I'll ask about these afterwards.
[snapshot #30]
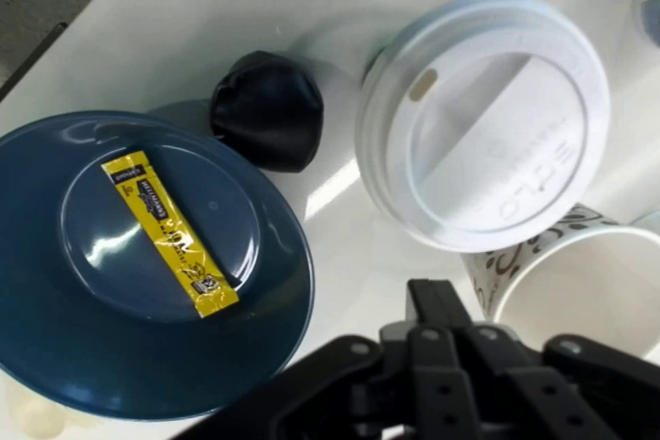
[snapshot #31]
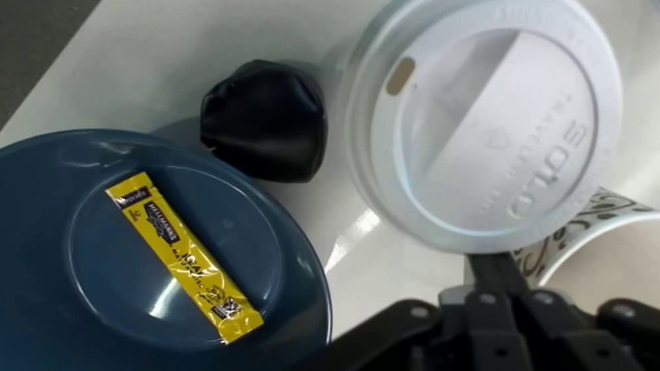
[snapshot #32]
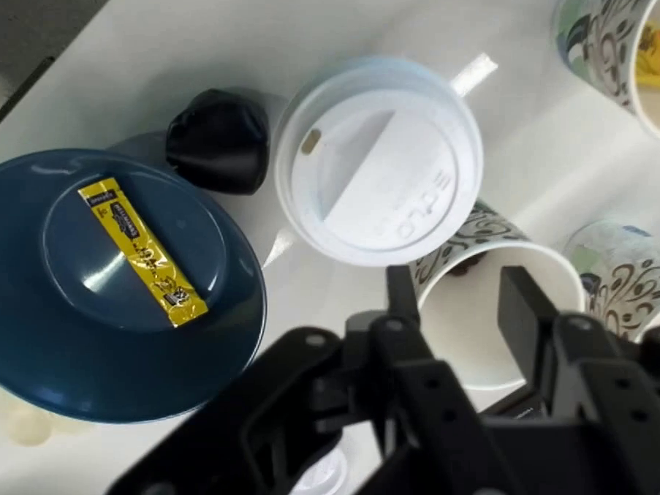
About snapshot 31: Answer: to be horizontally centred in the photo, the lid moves left.
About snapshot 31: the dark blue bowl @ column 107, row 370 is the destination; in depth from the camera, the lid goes farther
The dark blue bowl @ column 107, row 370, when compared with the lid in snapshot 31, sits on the left.
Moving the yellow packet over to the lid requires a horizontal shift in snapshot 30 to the right.
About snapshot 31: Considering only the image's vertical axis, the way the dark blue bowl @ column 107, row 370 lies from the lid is down.
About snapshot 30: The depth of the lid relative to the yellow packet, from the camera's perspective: closer.
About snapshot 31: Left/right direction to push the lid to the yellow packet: left.
